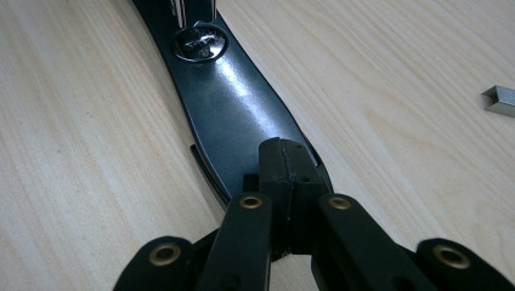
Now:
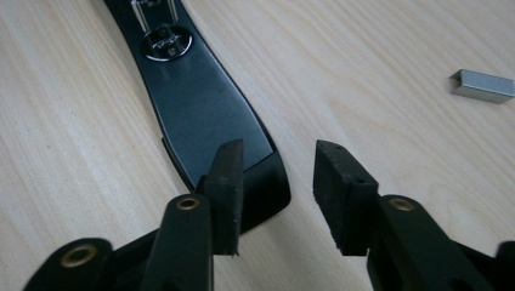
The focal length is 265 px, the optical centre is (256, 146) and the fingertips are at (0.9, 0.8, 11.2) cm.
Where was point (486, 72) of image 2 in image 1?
out of view
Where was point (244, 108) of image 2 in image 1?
[284, 115]
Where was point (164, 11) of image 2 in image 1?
[205, 7]
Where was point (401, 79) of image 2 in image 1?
[435, 93]
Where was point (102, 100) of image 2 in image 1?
[122, 101]
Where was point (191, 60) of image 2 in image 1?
[225, 62]
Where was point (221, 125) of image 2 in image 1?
[259, 133]
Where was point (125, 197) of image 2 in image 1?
[148, 211]
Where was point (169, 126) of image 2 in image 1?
[203, 131]
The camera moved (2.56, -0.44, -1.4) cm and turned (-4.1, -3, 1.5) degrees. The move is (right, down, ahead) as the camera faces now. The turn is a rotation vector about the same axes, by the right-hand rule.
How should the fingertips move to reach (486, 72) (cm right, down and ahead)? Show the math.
Match in image 1: out of view, so can't triangulate
Depth by eye ≈ 17.5 cm
Right of the camera ≈ 15.4 cm
Down from the camera ≈ -5.0 cm
From the fingertips = (right, down, depth) - fingertips = (15.4, -5.0, 17.5) - (0.9, 0.8, 11.2) = (14.5, -5.8, 6.3) cm
Would the fingertips close on that exact spot? no
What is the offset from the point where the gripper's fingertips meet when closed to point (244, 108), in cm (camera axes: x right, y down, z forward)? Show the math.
Match in image 1: (284, 115)
Lens distortion: small
Corrected for the turn = (284, 115) rotated by (4.1, 3, -1.5) degrees = (297, 94)
Parallax in x = 297 - 244 = 53 px
Pixels from centre = 297 - 256 = 41 px
Depth = (focal length · move right - pixels from centre · move ahead) / parallax = (265 · 2.56 - 41 · (-1.4)) / 53 = (678.4 - (-57.4)) / 53 = 735.8 / 53 = 13.9 cm
Right of the camera = (x - centre x) · depth / focal length = (244 - 256) · 13.9 / 265 = -0.6 cm
Down from the camera = (y - centre y) · depth / focal length = (108 - 146) · 13.9 / 265 = -2.0 cm
From the fingertips = (right, down, depth) - fingertips = (-0.6, -2.0, 13.9) - (0.9, 0.8, 11.2) = (-1.5, -2.8, 2.7) cm
Would the fingertips close on that exact spot? no
